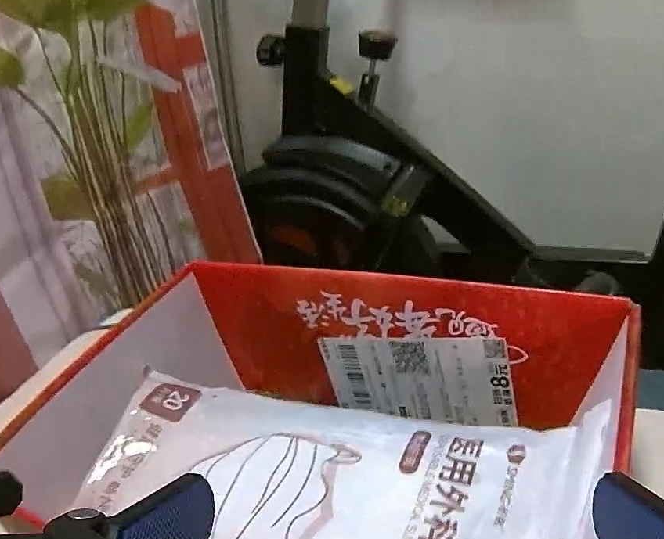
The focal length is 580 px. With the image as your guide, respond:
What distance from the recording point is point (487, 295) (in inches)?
12.60

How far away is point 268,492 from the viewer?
263 millimetres

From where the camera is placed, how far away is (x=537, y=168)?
1018 mm

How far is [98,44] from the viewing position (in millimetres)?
608

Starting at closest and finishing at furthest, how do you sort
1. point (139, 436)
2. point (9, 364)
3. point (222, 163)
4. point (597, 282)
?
point (139, 436) → point (9, 364) → point (597, 282) → point (222, 163)

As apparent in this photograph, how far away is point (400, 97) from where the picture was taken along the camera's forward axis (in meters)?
1.097

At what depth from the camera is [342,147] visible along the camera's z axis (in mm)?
871

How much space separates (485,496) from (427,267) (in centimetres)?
66.9

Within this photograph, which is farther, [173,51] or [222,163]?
[222,163]

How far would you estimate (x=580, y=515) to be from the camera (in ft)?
0.687

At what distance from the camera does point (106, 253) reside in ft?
2.158

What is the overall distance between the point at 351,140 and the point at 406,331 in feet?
1.854

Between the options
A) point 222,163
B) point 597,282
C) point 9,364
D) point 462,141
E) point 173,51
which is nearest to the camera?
point 9,364

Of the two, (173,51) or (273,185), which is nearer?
(173,51)

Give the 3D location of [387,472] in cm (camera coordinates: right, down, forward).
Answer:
(2.5, 9.4, 26.1)

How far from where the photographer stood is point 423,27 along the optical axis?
1010mm

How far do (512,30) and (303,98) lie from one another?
0.390 metres

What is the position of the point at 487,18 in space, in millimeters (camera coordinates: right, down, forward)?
(259, -451, 942)

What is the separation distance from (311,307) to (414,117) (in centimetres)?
80.3

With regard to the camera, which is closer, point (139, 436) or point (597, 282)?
point (139, 436)

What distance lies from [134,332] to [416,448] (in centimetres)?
20.6

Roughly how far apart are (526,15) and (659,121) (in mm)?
291

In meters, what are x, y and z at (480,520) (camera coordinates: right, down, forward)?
(0.063, 0.109, 0.233)
